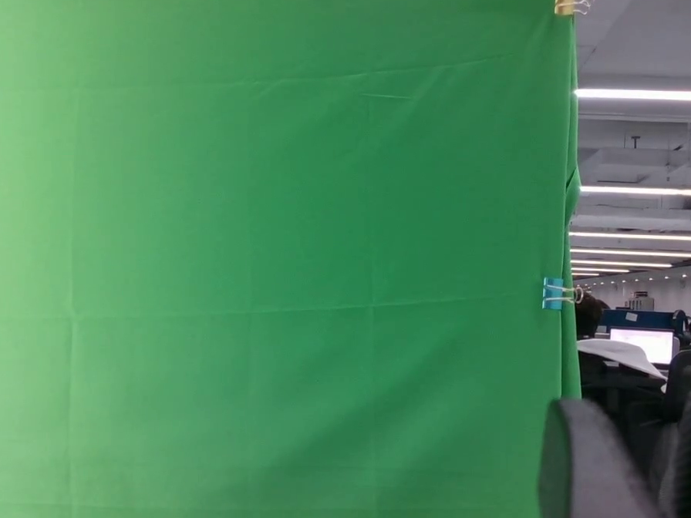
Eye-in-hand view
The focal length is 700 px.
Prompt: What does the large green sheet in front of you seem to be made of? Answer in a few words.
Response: Creased cloth or fabric

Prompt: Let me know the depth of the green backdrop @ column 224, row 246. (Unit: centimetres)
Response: 72.6

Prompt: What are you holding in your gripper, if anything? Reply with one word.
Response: Nothing

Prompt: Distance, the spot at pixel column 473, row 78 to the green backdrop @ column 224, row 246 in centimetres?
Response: 30.5

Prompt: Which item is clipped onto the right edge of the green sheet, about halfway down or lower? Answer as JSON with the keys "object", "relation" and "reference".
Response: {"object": "blue binder clip", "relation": "on", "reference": "right edge of the green sheet"}

